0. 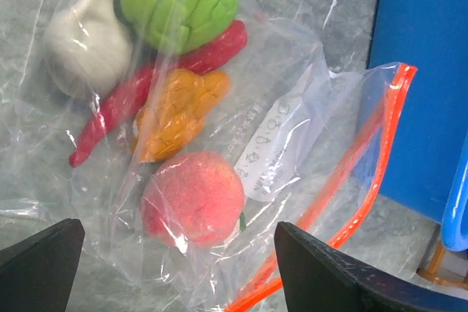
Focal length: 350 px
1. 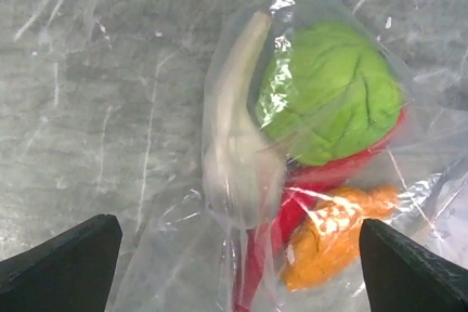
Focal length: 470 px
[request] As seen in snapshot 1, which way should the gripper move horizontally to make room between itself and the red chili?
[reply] left
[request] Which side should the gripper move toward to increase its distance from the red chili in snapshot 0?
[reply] right
